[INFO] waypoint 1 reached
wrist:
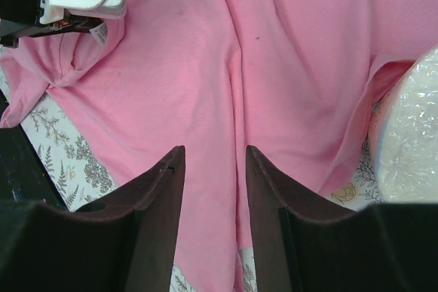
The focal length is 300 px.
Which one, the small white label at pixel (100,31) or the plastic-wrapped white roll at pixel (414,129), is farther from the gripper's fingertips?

The small white label.

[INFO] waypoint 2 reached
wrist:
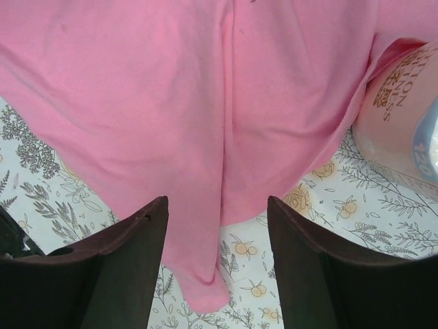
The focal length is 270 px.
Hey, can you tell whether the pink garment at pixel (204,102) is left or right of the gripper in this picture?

Left.

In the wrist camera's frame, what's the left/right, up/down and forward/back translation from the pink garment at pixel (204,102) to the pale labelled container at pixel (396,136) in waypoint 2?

Right 0.116m, down 0.036m and back 0.068m.

